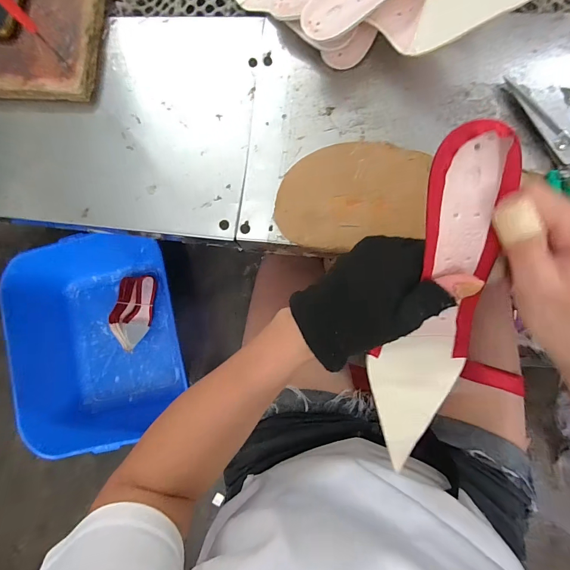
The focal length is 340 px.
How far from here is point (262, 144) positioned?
13.57 inches

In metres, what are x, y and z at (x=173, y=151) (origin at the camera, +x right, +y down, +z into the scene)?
(-0.118, -0.143, 0.360)

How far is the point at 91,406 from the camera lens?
1.076 meters

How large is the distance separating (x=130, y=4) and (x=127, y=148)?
6.81 inches

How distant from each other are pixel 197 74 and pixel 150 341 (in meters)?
0.898

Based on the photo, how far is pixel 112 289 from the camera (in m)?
1.146

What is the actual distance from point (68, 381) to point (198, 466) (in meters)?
1.055

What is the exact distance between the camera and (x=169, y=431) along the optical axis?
0.267m

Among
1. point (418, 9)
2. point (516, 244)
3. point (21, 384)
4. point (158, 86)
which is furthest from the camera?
point (21, 384)

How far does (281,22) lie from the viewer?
0.332m

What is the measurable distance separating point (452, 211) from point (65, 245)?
115.2 centimetres

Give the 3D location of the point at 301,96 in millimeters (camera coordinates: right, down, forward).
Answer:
(17, -189, 338)

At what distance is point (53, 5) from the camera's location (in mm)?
368

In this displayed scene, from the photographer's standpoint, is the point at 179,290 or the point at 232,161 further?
the point at 179,290

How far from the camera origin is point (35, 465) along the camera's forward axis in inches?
47.47

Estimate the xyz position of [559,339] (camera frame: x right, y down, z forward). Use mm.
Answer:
(160, 32, 197)

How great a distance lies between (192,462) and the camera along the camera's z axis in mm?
259

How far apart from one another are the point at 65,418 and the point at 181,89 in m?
1.080

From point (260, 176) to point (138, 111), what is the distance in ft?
0.516

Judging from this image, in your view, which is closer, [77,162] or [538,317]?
[538,317]

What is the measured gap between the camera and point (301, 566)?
18.4 cm

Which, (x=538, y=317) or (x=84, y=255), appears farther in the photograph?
(x=84, y=255)

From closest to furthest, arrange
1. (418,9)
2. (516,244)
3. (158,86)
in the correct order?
(516,244)
(418,9)
(158,86)
